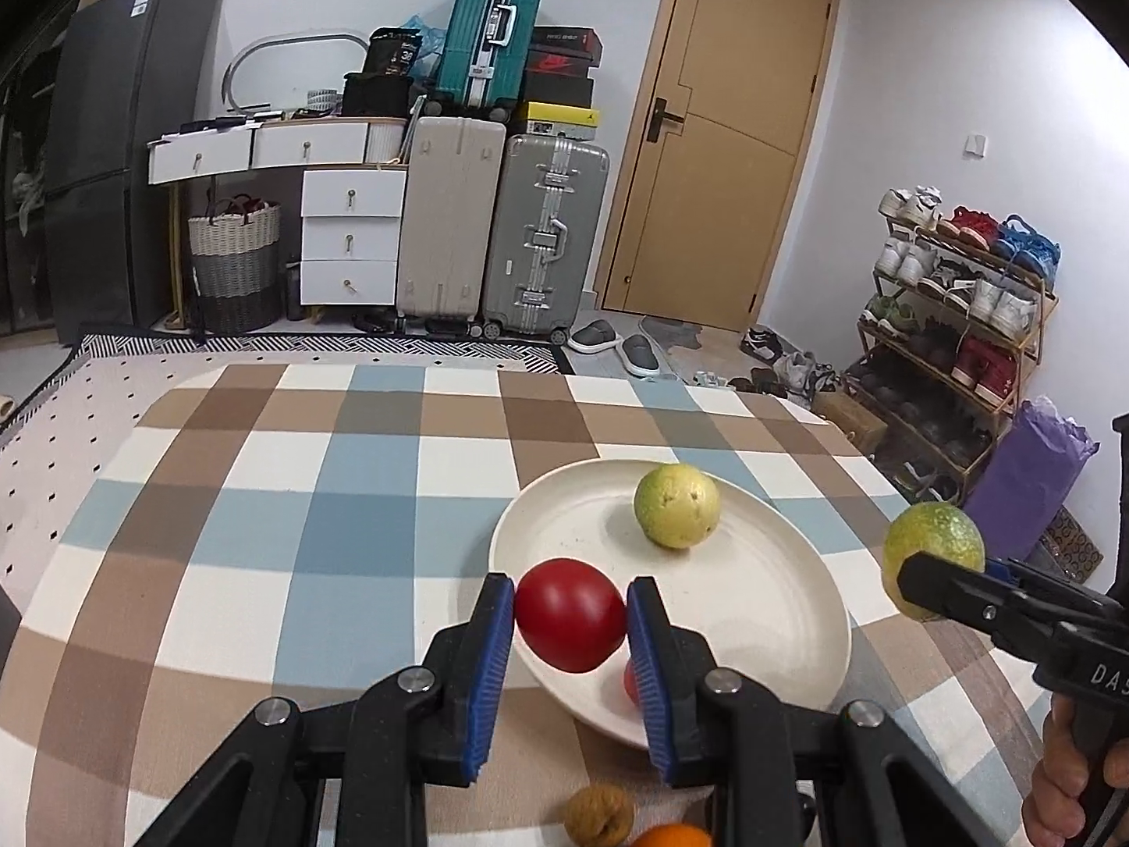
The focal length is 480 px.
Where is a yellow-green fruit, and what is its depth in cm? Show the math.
Pixel: (676, 498)
Edges: (633, 506), (720, 506)
Apparent size = 720 − 633 = 87 px
True size ≈ 5.4 cm
Depth = focal length × true size / apparent size = 480 × 5.4 / 87 = 29.8 cm
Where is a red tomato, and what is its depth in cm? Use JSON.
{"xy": [567, 610], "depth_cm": 10.9}
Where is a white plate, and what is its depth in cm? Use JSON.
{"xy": [754, 586], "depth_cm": 29.1}
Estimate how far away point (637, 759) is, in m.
0.191
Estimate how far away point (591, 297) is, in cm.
295.7
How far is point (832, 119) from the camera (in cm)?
226.5
